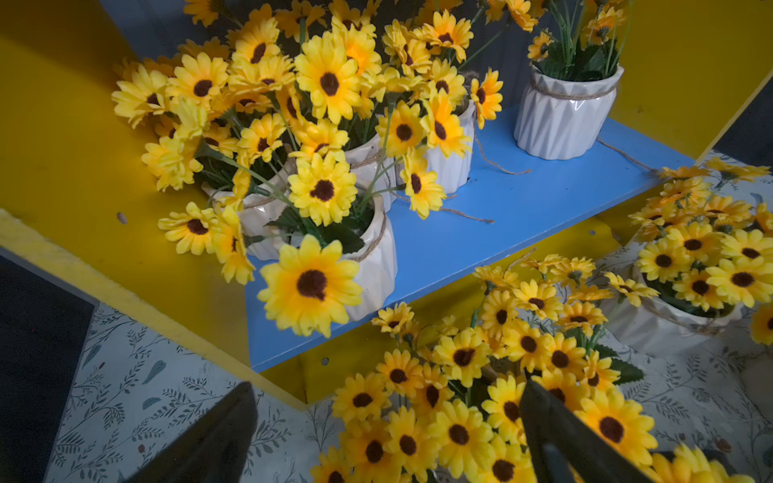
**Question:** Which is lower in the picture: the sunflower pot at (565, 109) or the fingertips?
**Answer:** The fingertips.

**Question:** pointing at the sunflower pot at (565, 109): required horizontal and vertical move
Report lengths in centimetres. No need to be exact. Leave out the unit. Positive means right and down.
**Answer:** 19, -8

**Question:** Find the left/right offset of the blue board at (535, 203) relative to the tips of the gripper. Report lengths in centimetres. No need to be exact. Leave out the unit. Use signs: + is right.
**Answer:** 16

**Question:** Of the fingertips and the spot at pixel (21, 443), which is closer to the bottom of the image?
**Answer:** The spot at pixel (21, 443).

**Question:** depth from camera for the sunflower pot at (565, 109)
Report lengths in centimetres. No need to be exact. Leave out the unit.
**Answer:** 28

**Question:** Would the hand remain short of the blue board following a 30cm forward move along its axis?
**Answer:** Nope.

